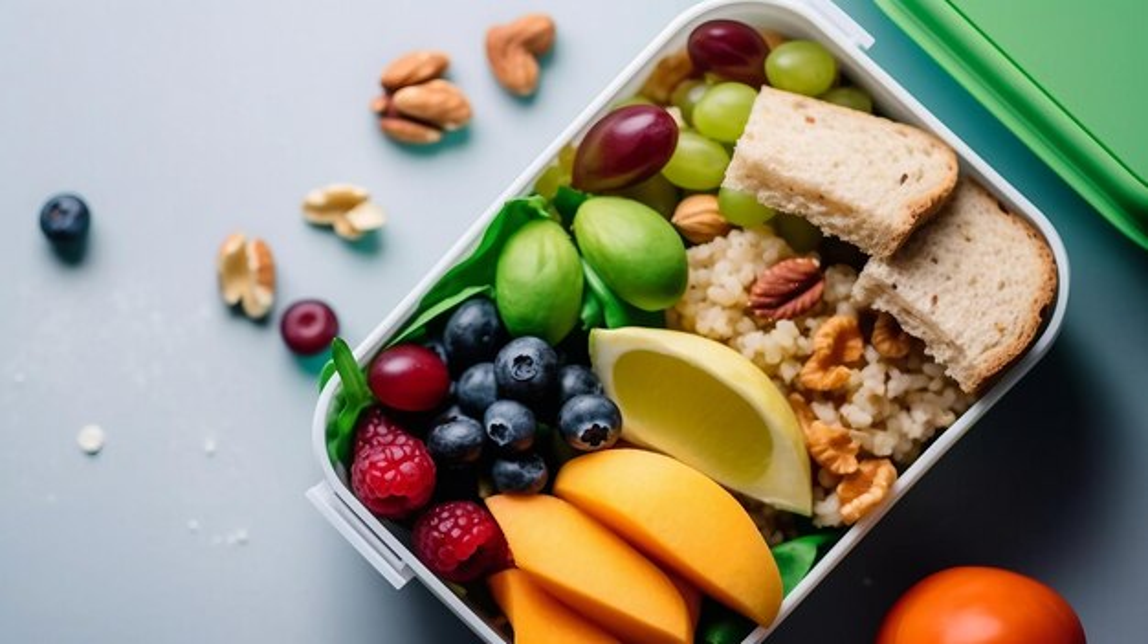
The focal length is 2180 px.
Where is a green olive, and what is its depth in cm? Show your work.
Location: (540, 281)
Endpoints: (540, 219), (540, 336)
Size in the image = 336 - 219 = 117 px
Physical size: about 4.1 cm
Distance = focal length * physical size / size in the image = 2180 * 4.1 / 117 = 76.4 cm
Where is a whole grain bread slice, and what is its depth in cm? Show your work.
Location: (842, 169)
Endpoints: (739, 140), (943, 199)
Size in the image = sqrt((943 - 739)^2 + (199 - 140)^2) = 212 px
Physical size: about 7.5 cm
Distance = focal length * physical size / size in the image = 2180 * 7.5 / 212 = 77.1 cm
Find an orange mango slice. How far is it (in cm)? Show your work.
Location: (679, 523)
Endpoints: (578, 457), (780, 593)
Size in the image = sqrt((780 - 578)^2 + (593 - 457)^2) = 244 px
Physical size: about 8.4 cm
Distance = focal length * physical size / size in the image = 2180 * 8.4 / 244 = 75.0 cm
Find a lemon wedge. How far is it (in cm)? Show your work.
Location: (705, 411)
Endpoints: (593, 331), (811, 487)
Size in the image = sqrt((811 - 593)^2 + (487 - 331)^2) = 268 px
Physical size: about 9.4 cm
Distance = focal length * physical size / size in the image = 2180 * 9.4 / 268 = 76.5 cm
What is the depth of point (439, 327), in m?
0.787
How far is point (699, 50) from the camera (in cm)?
79.0
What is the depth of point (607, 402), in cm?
76.1
